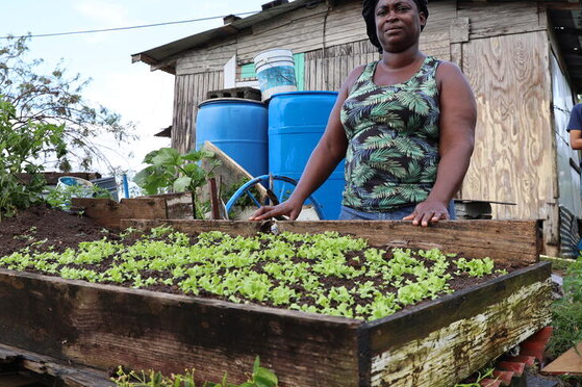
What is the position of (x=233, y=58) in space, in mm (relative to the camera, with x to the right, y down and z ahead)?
(-998, -2358, 9915)

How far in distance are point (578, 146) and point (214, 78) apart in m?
6.84

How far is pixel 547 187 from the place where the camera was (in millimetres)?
7314

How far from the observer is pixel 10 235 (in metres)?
2.78

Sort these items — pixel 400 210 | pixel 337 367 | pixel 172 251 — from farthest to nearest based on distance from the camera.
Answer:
pixel 400 210 → pixel 172 251 → pixel 337 367

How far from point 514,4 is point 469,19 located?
0.61 meters

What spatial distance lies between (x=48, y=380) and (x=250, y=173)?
452 centimetres

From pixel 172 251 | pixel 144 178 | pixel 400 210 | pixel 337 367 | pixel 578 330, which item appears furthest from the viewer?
pixel 144 178

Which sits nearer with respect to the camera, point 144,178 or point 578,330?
point 578,330

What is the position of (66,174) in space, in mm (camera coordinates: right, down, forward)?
(-1609, -141, 4112)

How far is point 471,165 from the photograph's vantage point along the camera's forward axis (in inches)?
304

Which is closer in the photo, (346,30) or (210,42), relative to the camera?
(346,30)

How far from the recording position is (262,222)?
2.30 meters

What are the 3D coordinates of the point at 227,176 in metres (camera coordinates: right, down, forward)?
(-0.61, -0.17, 5.55)

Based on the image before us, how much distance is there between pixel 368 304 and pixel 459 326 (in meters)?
0.21

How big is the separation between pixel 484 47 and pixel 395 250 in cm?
674

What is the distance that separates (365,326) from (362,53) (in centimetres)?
791

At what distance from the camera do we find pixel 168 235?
2450 millimetres

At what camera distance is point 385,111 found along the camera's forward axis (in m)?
2.44

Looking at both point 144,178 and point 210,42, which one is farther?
point 210,42

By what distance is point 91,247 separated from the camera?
2.23m

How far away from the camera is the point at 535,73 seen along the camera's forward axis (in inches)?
288

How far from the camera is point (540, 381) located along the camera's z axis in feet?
5.88
